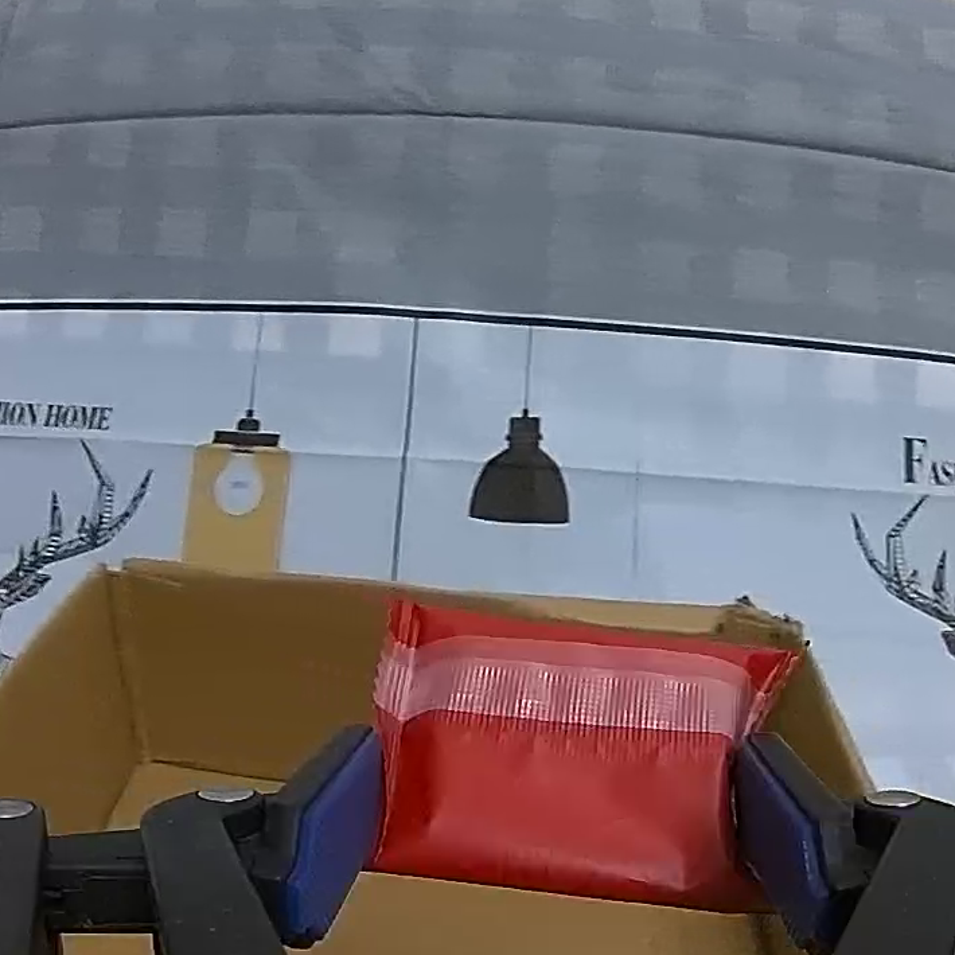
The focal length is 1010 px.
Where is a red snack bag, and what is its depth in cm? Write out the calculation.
Location: (552, 756)
Edge pixels: (557, 890), (592, 627)
Size in pixels = √((592 - 557)² + (890 - 627)²) = 265 px
Real size ≈ 3.8 cm
Distance = focal length · real size / size in pixels = 1010 · 3.8 / 265 = 14.5 cm
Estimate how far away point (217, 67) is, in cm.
59.9
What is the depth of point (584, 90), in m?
0.606
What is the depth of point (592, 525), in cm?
59.9
